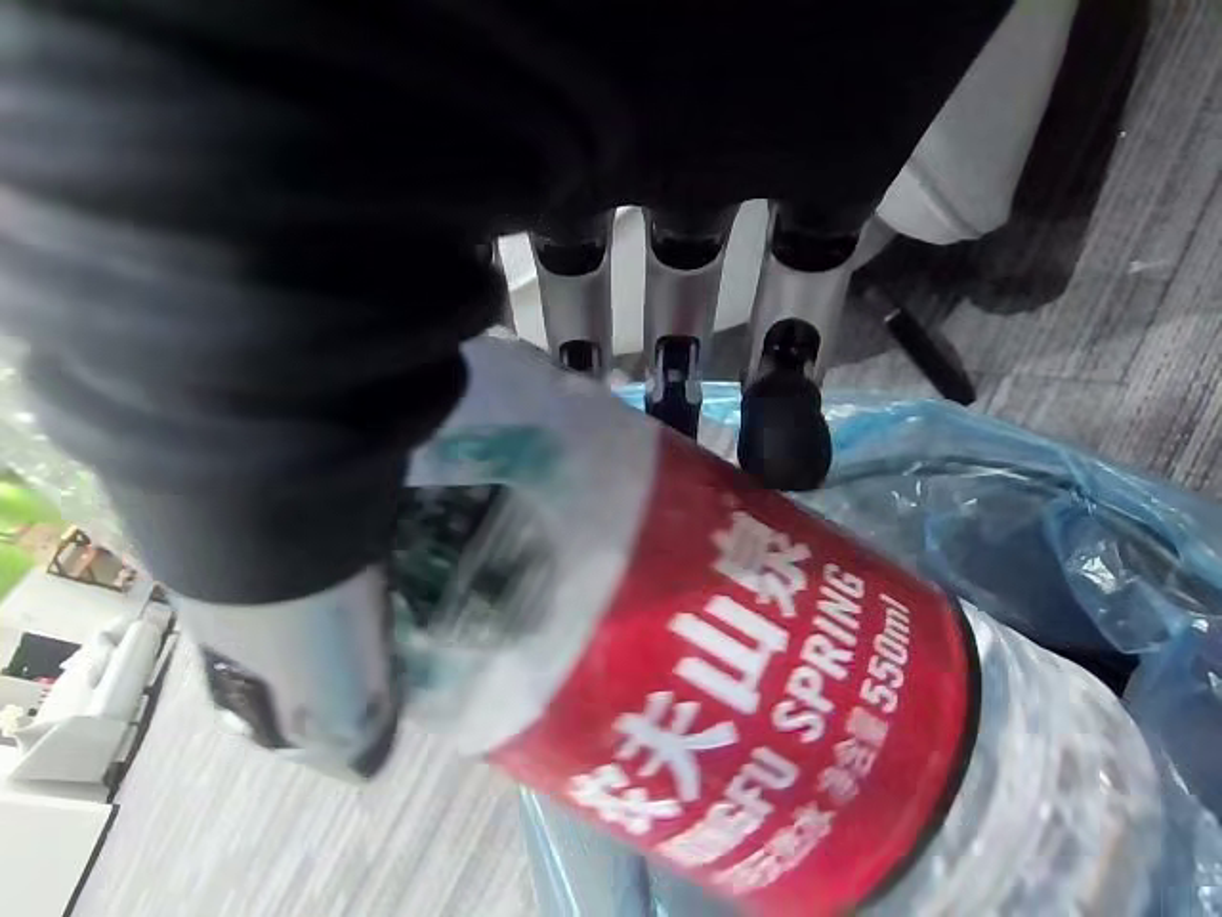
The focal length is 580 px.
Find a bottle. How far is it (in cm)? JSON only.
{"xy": [673, 650], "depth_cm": 7.9}
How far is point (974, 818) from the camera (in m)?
0.094
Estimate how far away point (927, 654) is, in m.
0.095
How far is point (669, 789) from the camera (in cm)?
8.6
